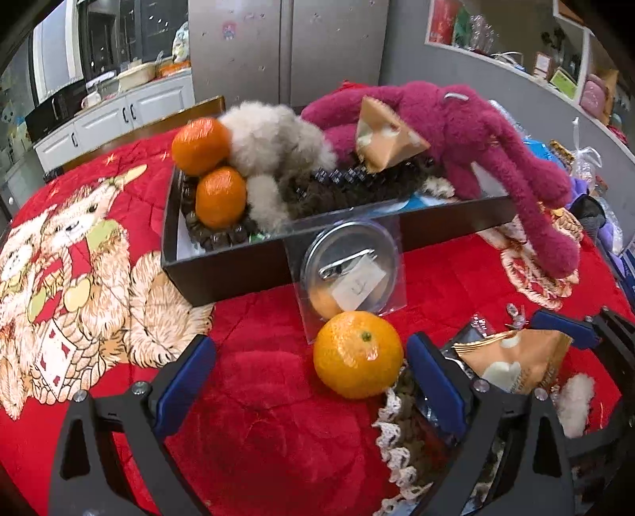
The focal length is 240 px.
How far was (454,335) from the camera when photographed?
0.392 feet

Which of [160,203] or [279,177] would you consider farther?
[160,203]

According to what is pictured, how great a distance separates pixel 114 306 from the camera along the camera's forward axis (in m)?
0.116

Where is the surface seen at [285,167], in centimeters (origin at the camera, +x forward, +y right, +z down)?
(14.9, -1.7, -6.4)

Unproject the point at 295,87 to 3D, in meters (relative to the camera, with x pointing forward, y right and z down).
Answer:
(0.892, -0.070, -0.809)

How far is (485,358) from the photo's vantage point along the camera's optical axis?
8.9 cm

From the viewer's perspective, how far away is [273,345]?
0.371 ft

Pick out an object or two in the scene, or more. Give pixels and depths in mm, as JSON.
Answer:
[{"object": "red cloth", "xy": [254, 416], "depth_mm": 91}, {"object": "orange", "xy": [358, 354], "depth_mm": 87}]

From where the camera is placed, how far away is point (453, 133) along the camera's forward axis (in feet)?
0.495

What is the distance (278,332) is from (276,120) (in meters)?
0.125

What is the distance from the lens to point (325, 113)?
0.180m

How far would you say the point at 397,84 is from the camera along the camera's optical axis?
2.947ft

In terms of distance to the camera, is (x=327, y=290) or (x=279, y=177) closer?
(x=327, y=290)

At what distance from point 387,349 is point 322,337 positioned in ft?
0.089

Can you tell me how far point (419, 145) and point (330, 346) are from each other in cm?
13.7

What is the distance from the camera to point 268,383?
0.102m

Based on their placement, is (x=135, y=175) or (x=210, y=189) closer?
(x=210, y=189)
